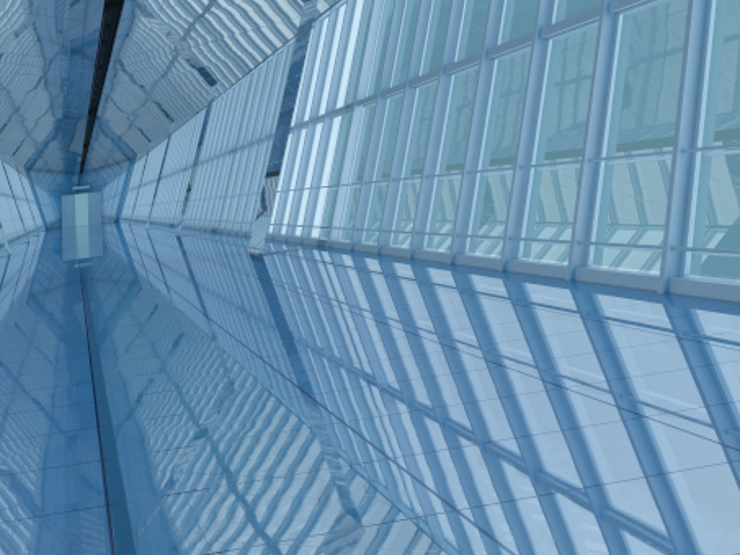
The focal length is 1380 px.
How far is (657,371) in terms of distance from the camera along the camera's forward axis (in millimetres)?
6984

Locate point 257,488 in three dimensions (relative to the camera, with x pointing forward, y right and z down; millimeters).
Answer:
(5472, -386, 674)

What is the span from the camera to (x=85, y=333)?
12805mm

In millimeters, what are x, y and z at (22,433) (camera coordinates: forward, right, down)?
(7492, -1661, 674)

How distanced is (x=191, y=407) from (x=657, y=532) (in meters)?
3.83

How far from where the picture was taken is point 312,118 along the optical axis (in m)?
24.5

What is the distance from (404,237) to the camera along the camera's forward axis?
3320cm

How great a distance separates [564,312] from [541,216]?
2005cm

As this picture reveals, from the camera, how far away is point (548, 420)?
6.09 metres

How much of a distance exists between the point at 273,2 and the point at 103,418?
693 inches

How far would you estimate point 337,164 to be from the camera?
40192 millimetres

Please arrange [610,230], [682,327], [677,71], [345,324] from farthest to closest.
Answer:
[677,71]
[610,230]
[345,324]
[682,327]

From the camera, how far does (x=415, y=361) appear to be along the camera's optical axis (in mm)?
8383

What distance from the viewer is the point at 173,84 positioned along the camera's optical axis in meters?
38.2

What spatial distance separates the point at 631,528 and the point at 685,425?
1414mm

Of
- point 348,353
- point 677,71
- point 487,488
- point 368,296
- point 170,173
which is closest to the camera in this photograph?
point 487,488

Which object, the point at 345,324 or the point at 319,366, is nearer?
the point at 319,366

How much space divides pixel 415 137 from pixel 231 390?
84.9 ft

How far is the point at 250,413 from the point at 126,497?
1632mm

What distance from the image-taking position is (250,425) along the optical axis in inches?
271

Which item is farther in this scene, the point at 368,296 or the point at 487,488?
the point at 368,296

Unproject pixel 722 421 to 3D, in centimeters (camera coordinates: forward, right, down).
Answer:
(561, 130, 50)

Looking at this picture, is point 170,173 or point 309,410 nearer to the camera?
point 309,410
